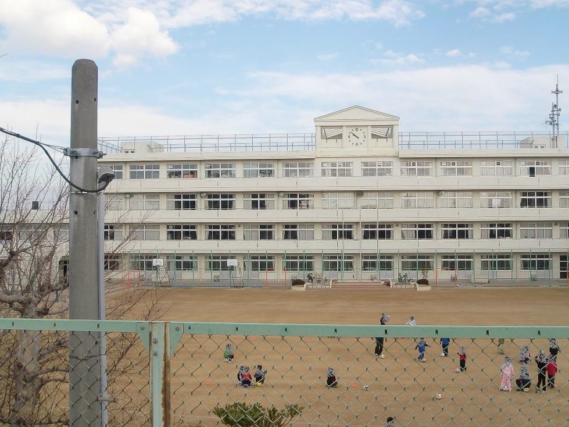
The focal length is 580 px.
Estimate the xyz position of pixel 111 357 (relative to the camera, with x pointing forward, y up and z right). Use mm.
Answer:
(5932, -1461, -1751)

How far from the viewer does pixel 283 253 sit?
111 feet

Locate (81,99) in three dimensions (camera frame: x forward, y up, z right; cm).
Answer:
(287, 56, -100)

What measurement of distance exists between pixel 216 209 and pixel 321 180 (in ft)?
20.9

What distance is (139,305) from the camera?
14698mm

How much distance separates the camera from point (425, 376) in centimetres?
1300

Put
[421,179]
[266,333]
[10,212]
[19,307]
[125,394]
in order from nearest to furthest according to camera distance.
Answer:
[266,333], [19,307], [10,212], [125,394], [421,179]

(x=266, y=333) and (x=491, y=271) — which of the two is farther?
(x=491, y=271)

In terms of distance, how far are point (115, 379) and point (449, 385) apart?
26.8ft

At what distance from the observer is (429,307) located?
76.2 ft

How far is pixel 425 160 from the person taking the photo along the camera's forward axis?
33.2 m

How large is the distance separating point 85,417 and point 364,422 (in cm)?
794

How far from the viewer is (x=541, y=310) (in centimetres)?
2248

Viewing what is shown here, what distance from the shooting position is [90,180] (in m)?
2.84

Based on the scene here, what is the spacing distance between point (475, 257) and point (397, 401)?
23.7 metres

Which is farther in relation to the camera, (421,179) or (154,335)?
(421,179)

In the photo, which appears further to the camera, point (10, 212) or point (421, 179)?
point (421, 179)

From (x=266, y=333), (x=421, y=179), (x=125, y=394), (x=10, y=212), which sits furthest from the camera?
(x=421, y=179)

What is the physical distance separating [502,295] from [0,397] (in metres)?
25.8

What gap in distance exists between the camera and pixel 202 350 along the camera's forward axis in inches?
547

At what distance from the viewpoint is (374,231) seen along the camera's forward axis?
33108 millimetres

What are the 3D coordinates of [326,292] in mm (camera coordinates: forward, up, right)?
(28803, -3944, 2122)

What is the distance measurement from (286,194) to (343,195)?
3293 mm
